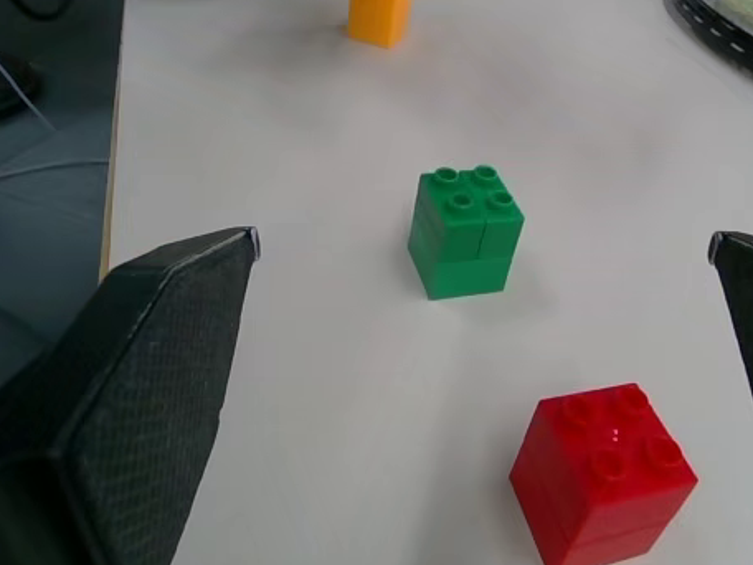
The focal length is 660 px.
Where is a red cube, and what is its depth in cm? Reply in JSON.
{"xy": [603, 478], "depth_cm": 14.1}
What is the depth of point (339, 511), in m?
0.164
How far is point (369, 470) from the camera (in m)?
0.174
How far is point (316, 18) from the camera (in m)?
0.415
